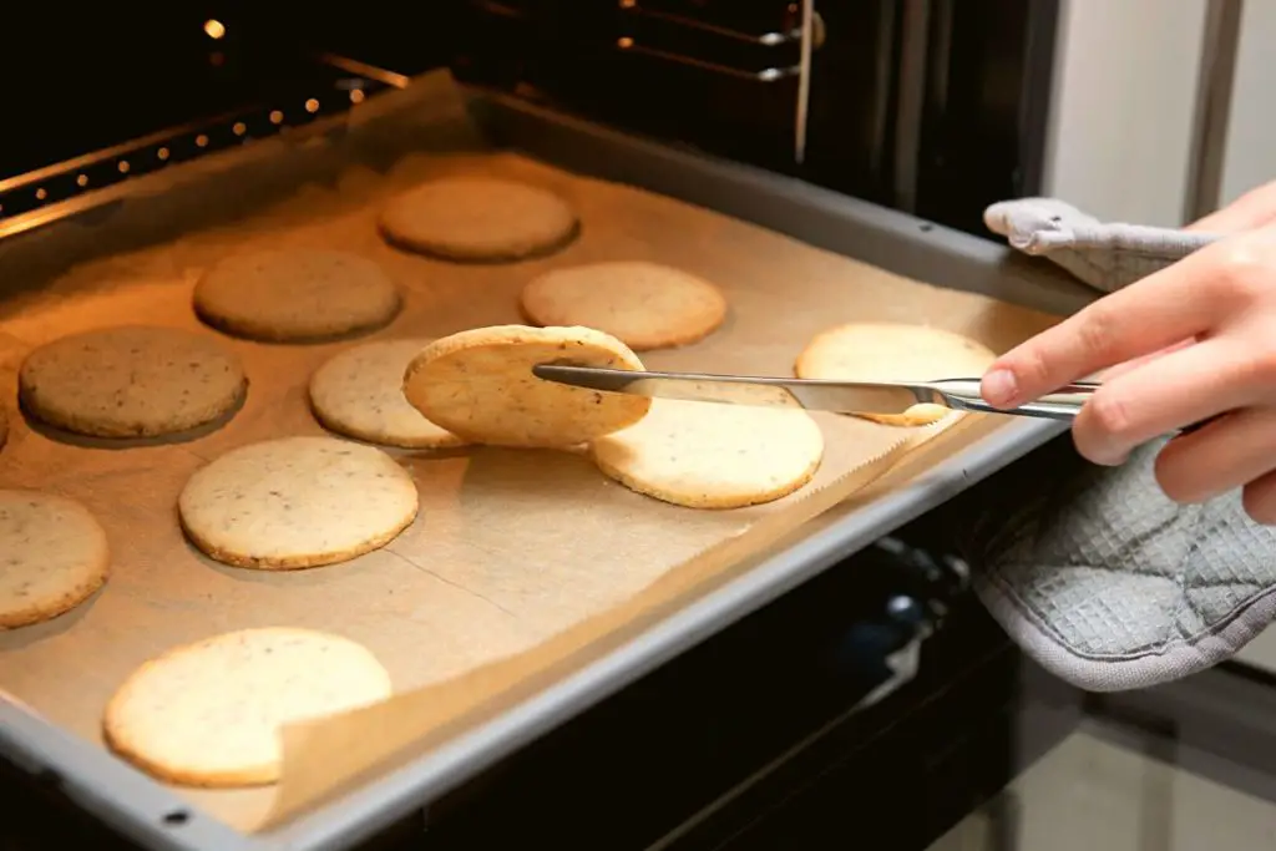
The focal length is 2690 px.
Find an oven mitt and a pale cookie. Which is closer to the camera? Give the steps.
Oven mitt: at (1092, 242), depth ≈ 83.2 cm
Pale cookie: at (234, 703), depth ≈ 70.4 cm
Comparison: 70.4 < 83.2
Answer: pale cookie
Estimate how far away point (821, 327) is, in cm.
89.8
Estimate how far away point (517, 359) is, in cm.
78.1
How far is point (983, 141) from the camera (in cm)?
88.9
